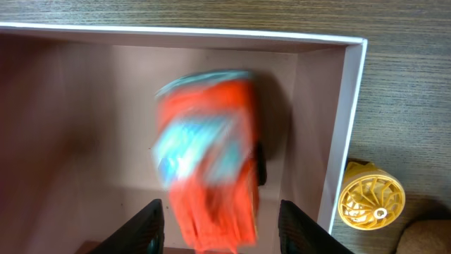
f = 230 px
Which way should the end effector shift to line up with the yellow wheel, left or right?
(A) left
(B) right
B
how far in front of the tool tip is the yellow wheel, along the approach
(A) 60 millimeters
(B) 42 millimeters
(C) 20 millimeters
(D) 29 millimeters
A
